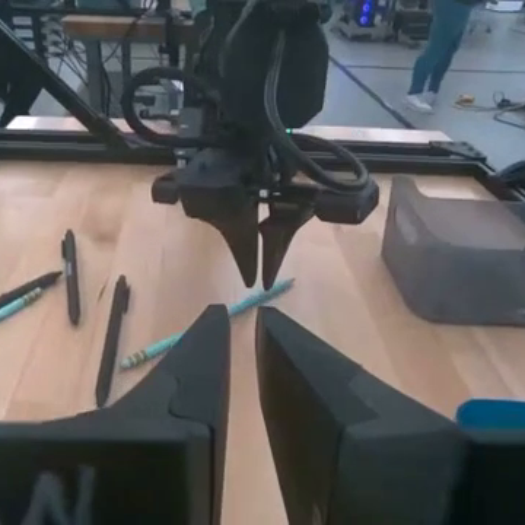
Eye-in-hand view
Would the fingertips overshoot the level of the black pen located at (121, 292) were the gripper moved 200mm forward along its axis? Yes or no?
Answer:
no
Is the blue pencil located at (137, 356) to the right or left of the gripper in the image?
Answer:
left
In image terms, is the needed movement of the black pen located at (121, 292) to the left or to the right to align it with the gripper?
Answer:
right
